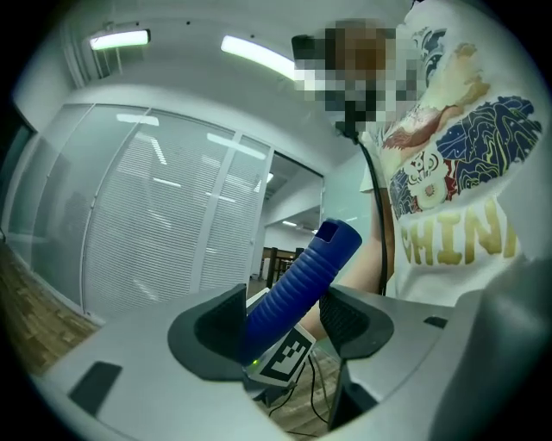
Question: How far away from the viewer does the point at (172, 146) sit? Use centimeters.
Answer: The camera is 102.8 cm from the point at (172, 146).

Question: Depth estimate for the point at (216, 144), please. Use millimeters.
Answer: It's about 1277 mm away.

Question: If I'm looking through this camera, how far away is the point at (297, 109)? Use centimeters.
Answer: It's roughly 201.8 cm from the lens.

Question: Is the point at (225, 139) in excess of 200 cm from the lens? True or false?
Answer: false

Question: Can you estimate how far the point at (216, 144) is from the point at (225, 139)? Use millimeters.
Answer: It comes to 126 mm.

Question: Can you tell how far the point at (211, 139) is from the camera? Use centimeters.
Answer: Depth: 125.3 cm.

